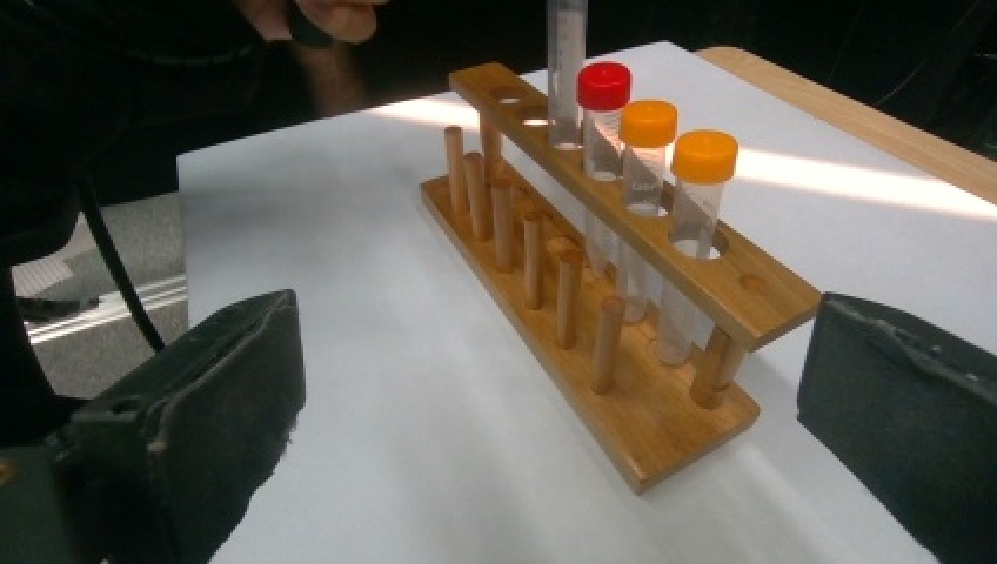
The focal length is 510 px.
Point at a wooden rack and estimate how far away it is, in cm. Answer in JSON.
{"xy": [661, 412], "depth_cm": 22.5}
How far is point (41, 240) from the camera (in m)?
0.30
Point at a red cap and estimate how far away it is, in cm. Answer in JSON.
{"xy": [603, 76], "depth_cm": 19.7}
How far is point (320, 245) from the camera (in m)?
0.34
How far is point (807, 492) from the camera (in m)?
0.21
